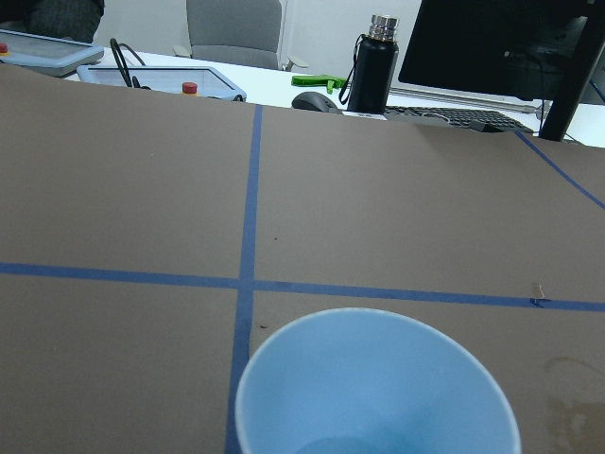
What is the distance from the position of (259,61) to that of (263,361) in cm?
208.5

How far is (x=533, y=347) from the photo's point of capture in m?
0.280

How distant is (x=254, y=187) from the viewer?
40.8 centimetres

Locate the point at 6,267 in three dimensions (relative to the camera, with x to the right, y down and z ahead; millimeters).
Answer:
(-185, 26, 270)

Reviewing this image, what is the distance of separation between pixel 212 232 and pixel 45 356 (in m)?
0.144

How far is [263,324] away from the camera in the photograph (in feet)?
0.858

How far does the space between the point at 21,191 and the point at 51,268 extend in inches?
4.28

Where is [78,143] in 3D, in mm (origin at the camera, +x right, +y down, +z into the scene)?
(-222, -82, 433)

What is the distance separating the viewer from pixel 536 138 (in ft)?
2.228

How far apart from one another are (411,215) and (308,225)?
107mm

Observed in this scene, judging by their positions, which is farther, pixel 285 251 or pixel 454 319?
pixel 285 251

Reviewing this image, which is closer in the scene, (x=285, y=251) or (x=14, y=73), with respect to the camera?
(x=285, y=251)

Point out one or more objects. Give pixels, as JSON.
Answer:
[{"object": "cup", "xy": [373, 388]}]

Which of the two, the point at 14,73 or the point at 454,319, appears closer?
the point at 454,319

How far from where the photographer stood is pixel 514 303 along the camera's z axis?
0.317 meters

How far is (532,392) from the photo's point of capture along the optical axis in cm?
24.7

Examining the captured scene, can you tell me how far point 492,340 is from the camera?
0.280 meters

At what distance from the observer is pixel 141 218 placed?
0.338 meters
